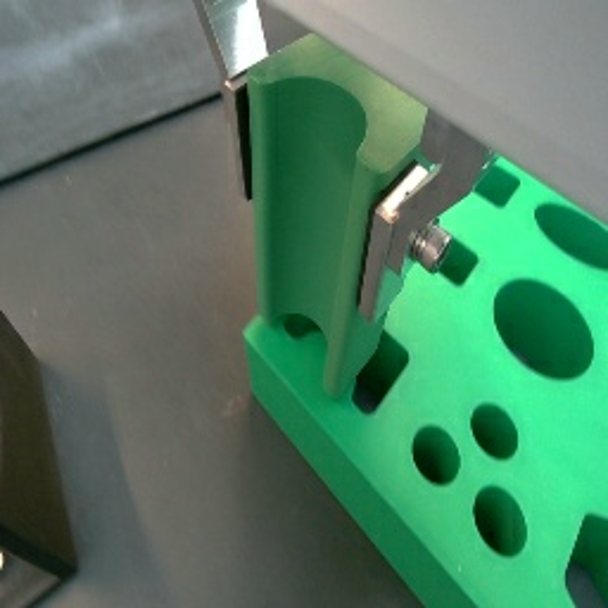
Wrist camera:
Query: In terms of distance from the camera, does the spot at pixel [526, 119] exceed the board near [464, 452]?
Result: No.
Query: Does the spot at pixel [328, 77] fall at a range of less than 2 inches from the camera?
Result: No.
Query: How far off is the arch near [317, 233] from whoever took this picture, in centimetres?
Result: 16.6 centimetres.
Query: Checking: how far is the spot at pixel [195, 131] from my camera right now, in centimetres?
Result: 38.4 centimetres.
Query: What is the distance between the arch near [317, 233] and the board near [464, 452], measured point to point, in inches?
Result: 4.0 inches.
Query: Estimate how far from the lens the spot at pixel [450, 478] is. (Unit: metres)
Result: 0.178 metres.
